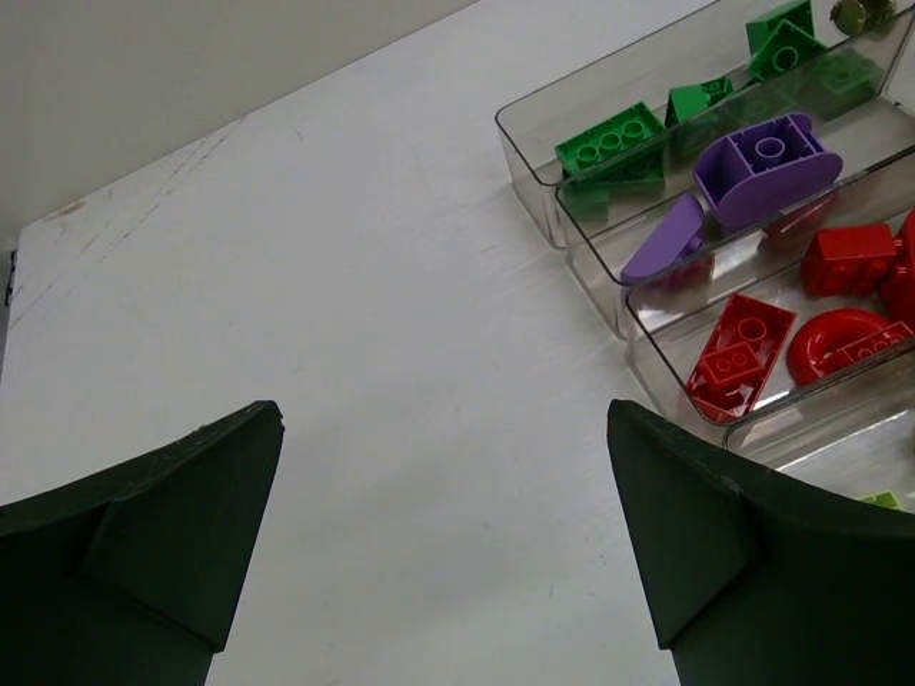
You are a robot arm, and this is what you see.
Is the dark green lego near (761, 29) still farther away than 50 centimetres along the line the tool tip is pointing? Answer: no
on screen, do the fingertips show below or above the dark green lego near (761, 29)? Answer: below
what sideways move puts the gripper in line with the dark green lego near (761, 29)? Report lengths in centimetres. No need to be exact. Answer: right 20 centimetres
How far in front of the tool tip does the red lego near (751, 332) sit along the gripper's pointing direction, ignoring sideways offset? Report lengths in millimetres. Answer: roughly 106 millimetres
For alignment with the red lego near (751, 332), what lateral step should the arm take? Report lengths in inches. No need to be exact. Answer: right 6 inches
